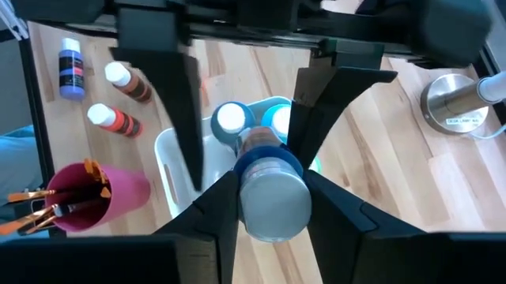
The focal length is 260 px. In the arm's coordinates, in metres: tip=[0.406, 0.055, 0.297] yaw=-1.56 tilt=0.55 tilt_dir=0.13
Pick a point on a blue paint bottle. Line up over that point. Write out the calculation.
Blue paint bottle: at (269, 185)
Going straight down, the gripper lands at: (276, 183)
Gap right in the image ~ -0.003 m
Gap up in the image ~ -0.001 m
Image right, in the arm's axes = (cos(yaw), sin(yaw)) = (cos(-1.56), sin(-1.56)) = (0.011, -1.000)
Image up, in the arm's axes = (-sin(yaw), cos(yaw)) = (1.000, 0.011)
Move = gap right * image right + gap up * image up = -0.003 * (0.011, -1.000) + (-0.001) * (1.000, 0.011) = (-0.001, 0.003) m
Target = tip + move = (0.406, 0.055) + (-0.001, 0.003) = (0.405, 0.058) m
Distance to move = sqrt((-0.001)**2 + 0.003**2) = 0.003 m
Lined up to begin with (within 0.02 m)? 0.003 < 0.02, so yes
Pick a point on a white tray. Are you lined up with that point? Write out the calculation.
White tray: at (170, 158)
Going straight down, the gripper lands at: (276, 183)
Gap right in the image ~ -0.148 m
Gap up in the image ~ 0.041 m
Image right, in the arm's axes = (cos(yaw), sin(yaw)) = (cos(-1.56), sin(-1.56)) = (0.011, -1.000)
Image up, in the arm's axes = (-sin(yaw), cos(yaw)) = (1.000, 0.011)
Move = gap right * image right + gap up * image up = -0.148 * (0.011, -1.000) + 0.041 * (1.000, 0.011) = (0.039, 0.148) m
Target = tip + move = (0.406, 0.055) + (0.039, 0.148) = (0.445, 0.203) m
Distance to move = sqrt(0.039**2 + 0.148**2) = 0.153 m
Lined up (within 0.02 m)? 0.153 >= 0.02, so no
